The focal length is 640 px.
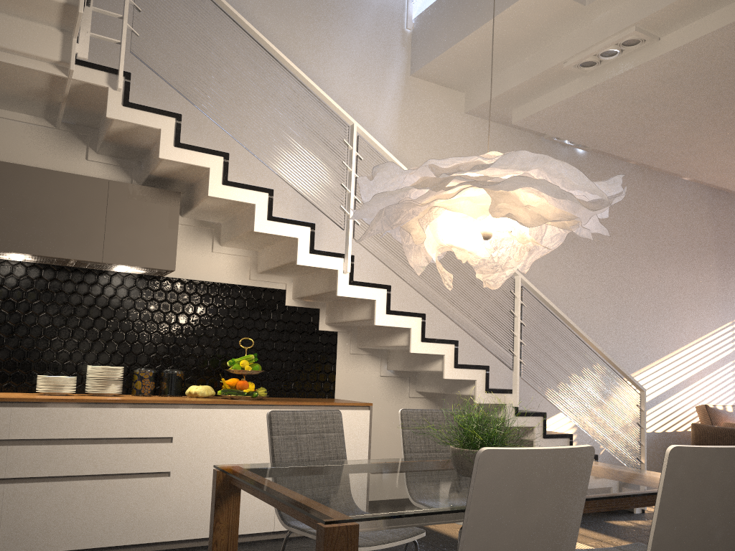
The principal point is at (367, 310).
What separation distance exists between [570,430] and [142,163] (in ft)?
15.2

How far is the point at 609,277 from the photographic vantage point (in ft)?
22.2

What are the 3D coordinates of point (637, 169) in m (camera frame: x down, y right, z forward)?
(-1.58, 3.03, 7.13)

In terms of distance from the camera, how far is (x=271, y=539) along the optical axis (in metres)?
4.13

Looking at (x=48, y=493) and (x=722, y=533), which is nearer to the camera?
(x=722, y=533)

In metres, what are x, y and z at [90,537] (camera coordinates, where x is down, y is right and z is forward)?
(1.27, -1.55, 3.57)

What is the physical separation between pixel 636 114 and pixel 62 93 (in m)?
4.50

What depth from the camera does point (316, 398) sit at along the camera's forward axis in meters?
4.93

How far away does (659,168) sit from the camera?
7230 mm

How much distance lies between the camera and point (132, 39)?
11.6 feet

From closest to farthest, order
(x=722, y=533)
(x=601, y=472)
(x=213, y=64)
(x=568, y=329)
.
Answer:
(x=722, y=533)
(x=601, y=472)
(x=213, y=64)
(x=568, y=329)

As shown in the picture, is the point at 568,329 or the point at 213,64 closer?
the point at 213,64

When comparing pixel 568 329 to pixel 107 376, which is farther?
pixel 568 329

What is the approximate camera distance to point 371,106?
5.42 metres

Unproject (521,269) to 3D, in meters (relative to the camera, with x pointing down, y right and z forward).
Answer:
(-0.17, 0.65, 2.69)

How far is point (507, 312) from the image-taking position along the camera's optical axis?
15.7 ft

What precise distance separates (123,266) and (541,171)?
2.77m

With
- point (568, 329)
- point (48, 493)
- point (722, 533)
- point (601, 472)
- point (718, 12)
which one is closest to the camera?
point (722, 533)

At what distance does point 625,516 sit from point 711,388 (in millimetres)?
3100

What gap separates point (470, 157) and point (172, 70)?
214 centimetres

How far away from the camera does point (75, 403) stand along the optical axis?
3595 millimetres

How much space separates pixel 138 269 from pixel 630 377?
4016mm

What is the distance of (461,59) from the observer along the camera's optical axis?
5.31 m
